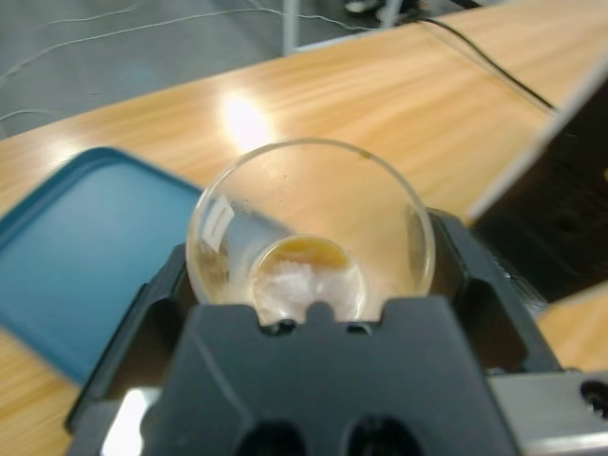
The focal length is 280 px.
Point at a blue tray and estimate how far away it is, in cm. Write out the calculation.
Position in the image: (86, 247)
Edge pixels: (18, 335), (140, 161)
Span in the image = sqrt((140 - 18)**2 + (335 - 161)**2) = 213 px
Real span ~ 16.9 cm
Distance = focal length * real span / span in the image = 280 * 16.9 / 213 = 22.2 cm
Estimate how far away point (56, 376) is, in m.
0.186
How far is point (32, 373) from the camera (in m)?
0.185
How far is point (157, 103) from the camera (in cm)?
31.7
